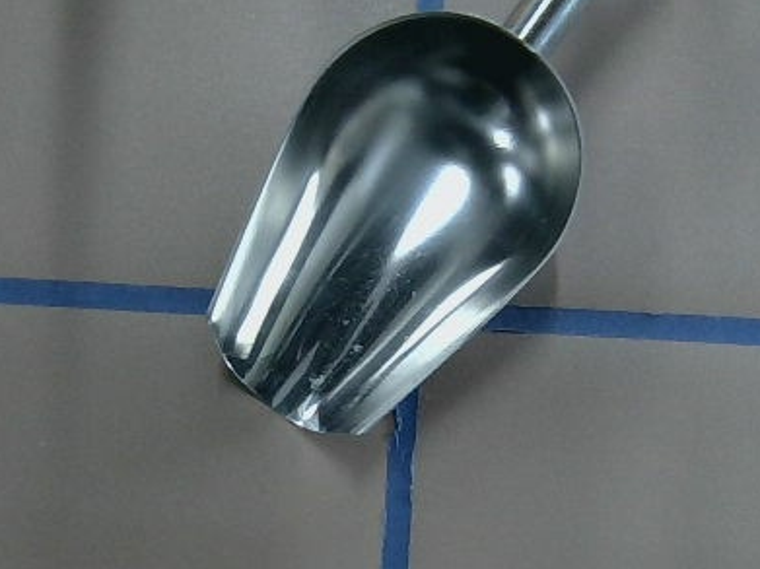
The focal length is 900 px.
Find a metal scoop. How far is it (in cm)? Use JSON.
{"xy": [403, 222], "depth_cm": 31.4}
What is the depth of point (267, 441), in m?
0.335
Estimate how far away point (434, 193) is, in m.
0.313
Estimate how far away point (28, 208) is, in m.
0.339
